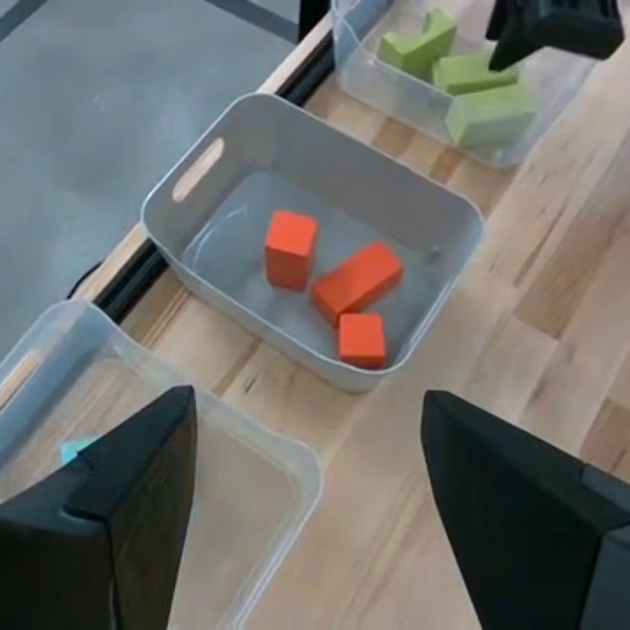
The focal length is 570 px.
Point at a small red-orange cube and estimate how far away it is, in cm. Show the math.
Position in the image: (293, 230)
Endpoints: (264, 246), (314, 254)
Apparent size = √((314 - 264)² + (254 - 246)²) = 51 px
True size ≈ 3.3 cm
Distance = focal length × true size / apparent size = 570 × 3.3 / 51 = 36.9 cm
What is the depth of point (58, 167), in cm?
152.9
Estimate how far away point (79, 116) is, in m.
1.590
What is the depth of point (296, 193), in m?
0.455
